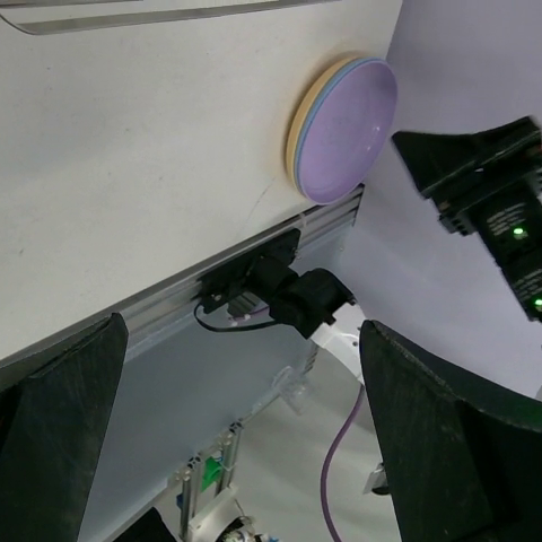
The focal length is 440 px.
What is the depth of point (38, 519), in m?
0.09
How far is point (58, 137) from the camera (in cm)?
34.1
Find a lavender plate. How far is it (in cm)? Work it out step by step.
Position in the image: (347, 127)
Edge pixels: (306, 195), (385, 64)
Apparent size = √((385 - 306)² + (195 - 64)²) = 153 px
Physical size ≈ 19.3 cm
Distance = focal length · physical size / apparent size = 440 · 19.3 / 153 = 55.5 cm
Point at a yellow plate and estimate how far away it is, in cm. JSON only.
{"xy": [297, 124], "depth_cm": 53.2}
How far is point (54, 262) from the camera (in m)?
0.40
